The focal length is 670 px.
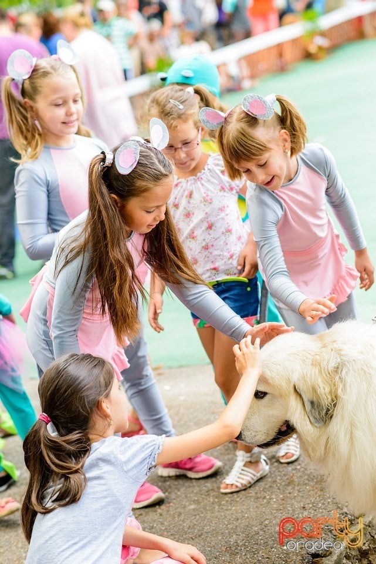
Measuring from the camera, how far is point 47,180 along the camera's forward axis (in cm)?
317

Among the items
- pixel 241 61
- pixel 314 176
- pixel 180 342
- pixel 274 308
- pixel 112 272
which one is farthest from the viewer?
pixel 241 61

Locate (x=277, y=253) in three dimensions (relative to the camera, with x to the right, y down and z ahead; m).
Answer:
(0.38, -0.12, 2.80)

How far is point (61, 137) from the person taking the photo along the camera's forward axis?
332 centimetres

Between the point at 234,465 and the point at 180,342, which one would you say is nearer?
the point at 234,465

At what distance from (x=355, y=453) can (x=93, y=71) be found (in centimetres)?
556

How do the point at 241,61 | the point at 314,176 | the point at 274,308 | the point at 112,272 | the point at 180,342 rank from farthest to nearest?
the point at 241,61 > the point at 180,342 > the point at 274,308 > the point at 314,176 > the point at 112,272

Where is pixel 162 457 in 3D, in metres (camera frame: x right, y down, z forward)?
(-0.08, 0.58, 2.20)

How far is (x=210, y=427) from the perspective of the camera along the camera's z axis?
2213 mm

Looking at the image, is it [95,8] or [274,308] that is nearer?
[274,308]

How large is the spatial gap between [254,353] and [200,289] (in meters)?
0.47

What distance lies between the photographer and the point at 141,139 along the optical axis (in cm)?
247

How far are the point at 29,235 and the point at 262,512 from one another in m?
1.66

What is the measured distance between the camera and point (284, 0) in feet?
53.4

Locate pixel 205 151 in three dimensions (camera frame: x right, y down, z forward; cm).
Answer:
(8, -64, 331)

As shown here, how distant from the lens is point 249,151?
2705 millimetres

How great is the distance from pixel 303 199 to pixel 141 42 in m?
11.1

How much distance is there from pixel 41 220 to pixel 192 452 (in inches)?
57.3

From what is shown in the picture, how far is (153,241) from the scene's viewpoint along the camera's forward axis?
2.71 meters

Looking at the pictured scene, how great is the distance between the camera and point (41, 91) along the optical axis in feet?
10.7

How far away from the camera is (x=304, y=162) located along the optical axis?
292 centimetres

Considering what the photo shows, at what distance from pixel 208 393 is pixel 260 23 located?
1360cm
